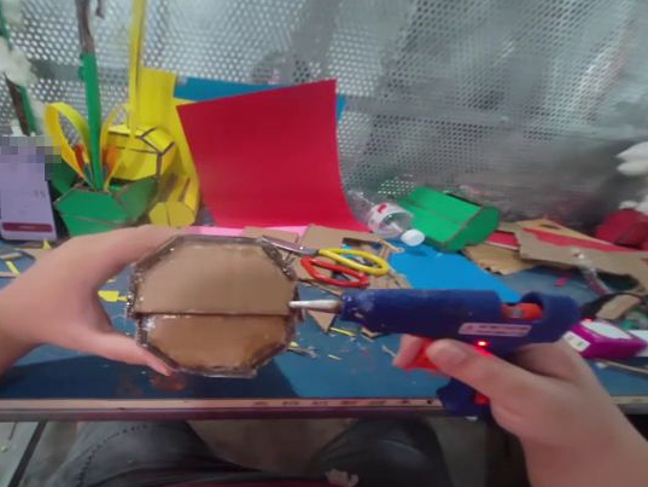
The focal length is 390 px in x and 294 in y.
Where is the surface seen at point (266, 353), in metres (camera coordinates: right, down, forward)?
(-0.028, 0.074, 0.187)

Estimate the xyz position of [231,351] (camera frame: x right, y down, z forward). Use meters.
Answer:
(-0.045, 0.070, 0.180)

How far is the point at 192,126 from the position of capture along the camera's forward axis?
668 mm

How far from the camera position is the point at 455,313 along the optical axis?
18.6 cm

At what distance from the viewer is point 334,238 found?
2.125ft

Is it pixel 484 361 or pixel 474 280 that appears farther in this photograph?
pixel 474 280

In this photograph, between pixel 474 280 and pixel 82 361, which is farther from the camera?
pixel 474 280

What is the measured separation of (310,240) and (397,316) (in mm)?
456

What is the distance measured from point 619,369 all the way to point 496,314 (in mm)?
361

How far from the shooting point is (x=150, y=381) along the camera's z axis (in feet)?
0.87

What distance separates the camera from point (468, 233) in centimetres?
70.1

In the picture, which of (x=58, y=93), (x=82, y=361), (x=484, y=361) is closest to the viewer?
(x=484, y=361)

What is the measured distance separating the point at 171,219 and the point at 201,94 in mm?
263

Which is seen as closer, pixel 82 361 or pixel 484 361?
pixel 484 361

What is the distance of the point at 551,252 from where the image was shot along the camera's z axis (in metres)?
0.73

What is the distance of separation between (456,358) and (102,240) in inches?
8.23

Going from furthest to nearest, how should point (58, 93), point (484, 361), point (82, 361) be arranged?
point (58, 93), point (82, 361), point (484, 361)

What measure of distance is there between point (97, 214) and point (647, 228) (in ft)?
3.35

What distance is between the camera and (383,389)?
1.093ft

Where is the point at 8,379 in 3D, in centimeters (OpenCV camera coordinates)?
(-24.9, 13.8, 24.2)

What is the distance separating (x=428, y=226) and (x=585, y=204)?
24.02 inches

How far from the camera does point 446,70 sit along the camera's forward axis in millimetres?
909

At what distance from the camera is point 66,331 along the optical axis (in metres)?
0.20
